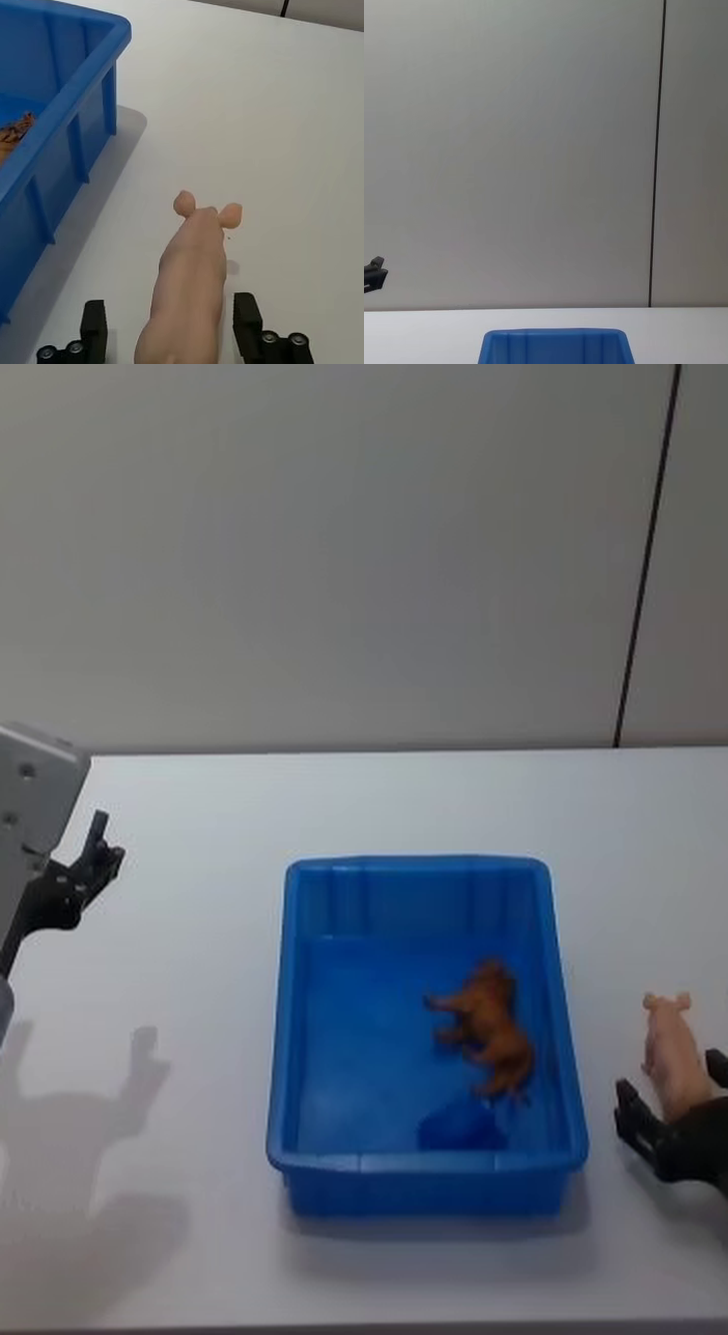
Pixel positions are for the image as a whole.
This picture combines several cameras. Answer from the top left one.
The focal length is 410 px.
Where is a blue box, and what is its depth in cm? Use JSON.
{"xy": [52, 131], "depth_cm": 17.2}
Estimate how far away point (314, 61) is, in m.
0.354
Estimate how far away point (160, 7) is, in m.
0.398
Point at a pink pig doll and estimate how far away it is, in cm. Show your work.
Location: (191, 281)
Edges: (153, 290), (222, 301)
Apparent size = sqrt((222 - 153)^2 + (301 - 290)^2) = 70 px
Actual size: about 2.6 cm
Distance from the camera = focal length * actual size / apparent size = 410 * 2.6 / 70 = 15.2 cm
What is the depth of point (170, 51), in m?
0.350
